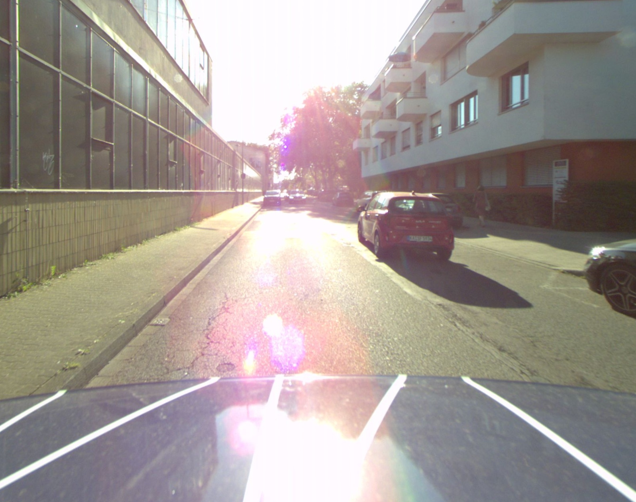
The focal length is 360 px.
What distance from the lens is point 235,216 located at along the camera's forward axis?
20.6 meters

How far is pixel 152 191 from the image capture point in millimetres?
9697

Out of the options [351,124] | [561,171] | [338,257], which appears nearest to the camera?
[338,257]

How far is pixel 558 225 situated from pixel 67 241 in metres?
15.0

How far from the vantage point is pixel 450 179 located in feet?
77.2

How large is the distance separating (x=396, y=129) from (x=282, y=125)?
1741 inches

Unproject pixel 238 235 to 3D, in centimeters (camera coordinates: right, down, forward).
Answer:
(-302, -59, 1329)

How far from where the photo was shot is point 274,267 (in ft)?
28.4

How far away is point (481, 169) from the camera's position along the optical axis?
19998 millimetres

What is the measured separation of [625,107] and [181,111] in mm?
14946

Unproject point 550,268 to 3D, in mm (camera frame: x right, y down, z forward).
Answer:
(5486, 349, 9497)

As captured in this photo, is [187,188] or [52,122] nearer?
[52,122]

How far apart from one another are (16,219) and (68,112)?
2196 millimetres

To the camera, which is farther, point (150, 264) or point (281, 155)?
point (281, 155)

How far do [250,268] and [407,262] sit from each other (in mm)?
3198

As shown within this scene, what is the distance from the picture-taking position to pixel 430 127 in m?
22.4

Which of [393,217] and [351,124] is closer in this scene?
[393,217]

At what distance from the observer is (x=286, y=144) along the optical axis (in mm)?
63342

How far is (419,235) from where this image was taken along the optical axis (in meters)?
7.19

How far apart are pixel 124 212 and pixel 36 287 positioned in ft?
10.2

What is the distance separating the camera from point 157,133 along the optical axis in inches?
386

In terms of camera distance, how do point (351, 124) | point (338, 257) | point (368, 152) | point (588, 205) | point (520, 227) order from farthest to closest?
point (351, 124), point (368, 152), point (520, 227), point (588, 205), point (338, 257)

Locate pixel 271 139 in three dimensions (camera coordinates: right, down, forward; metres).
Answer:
(-8.63, -20.15, 62.84)
